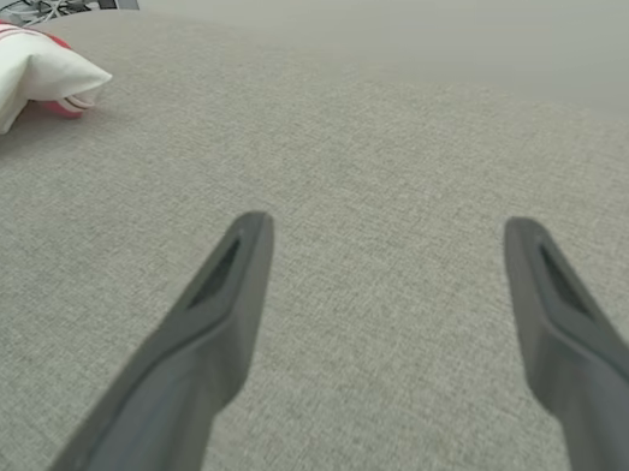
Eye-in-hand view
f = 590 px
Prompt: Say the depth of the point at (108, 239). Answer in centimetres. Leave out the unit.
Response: 27.8

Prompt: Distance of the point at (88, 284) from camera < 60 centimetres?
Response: yes

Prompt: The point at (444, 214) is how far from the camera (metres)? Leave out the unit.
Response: 0.261

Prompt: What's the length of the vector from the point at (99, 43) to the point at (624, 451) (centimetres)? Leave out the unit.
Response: 51.3

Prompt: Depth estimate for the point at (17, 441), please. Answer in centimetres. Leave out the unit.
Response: 20.9

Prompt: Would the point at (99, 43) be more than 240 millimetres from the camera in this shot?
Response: yes

